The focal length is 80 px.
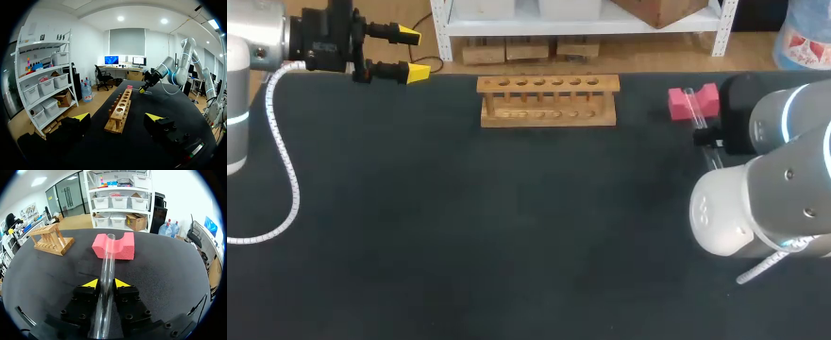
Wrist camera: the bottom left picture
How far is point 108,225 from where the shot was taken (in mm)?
1501

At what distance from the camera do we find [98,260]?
16.3 cm

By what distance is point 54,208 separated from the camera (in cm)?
304.7

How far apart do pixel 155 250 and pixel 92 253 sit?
0.164 meters

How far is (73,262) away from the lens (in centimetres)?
16.4

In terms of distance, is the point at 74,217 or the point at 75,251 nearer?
the point at 75,251

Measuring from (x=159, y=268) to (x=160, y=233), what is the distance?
1.385 meters

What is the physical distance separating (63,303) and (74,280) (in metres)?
0.054

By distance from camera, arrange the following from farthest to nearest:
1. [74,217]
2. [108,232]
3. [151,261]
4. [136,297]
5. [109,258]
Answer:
[74,217]
[108,232]
[151,261]
[109,258]
[136,297]

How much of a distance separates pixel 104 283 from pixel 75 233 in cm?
23.4

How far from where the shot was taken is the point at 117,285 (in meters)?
0.086

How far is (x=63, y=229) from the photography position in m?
2.232

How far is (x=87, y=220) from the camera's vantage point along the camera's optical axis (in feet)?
8.035

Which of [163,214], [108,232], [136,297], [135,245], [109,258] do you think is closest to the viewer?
[136,297]

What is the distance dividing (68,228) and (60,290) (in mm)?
2632

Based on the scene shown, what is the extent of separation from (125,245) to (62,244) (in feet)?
0.590

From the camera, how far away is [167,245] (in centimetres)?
18.2

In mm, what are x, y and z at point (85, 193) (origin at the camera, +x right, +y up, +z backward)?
(-1016, 2583, -2375)

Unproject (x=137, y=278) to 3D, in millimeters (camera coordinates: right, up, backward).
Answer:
(53, -48, -126)

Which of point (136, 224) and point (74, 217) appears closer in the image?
point (136, 224)

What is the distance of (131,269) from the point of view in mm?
141

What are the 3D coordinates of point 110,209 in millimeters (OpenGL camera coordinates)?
(25, 769, -1168)

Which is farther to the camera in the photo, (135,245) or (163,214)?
(163,214)
